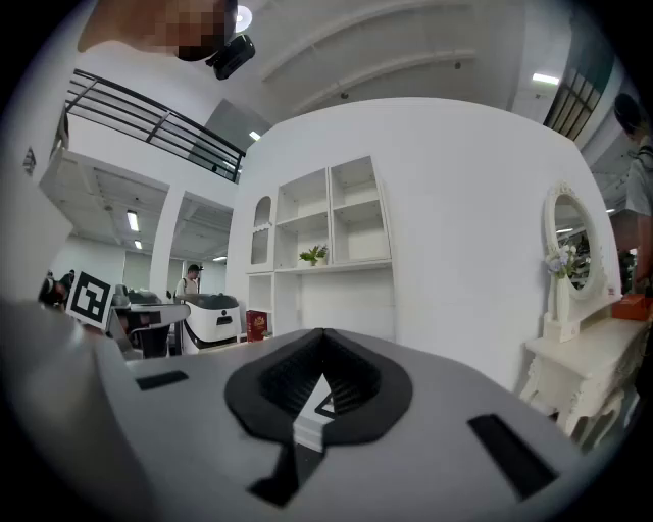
- Tell me if pixel x=306, y=196 is nearer to the camera than 80 inches.
- Yes
- Tell me if pixel x=317, y=259 is nearer to the camera than 70 inches.
- Yes
- Tell me if pixel x=335, y=119 is nearer to the camera than 90 inches.
- Yes
- Tell me if pixel x=253, y=264 is nearer to the camera than 99 inches.
- Yes
- Tell me if pixel x=294, y=171 is nearer to the camera than 34 inches.
- No
- Tell me if pixel x=309, y=228 is nearer to the camera than 20 inches.
- No
- Need depth of pixel x=388, y=126 from the camera. Answer in inches.
- It's about 39.4 inches away.
- What's the straight distance from pixel x=388, y=126 over to pixel x=294, y=171? Answer in inches.
- I get 38.5 inches.
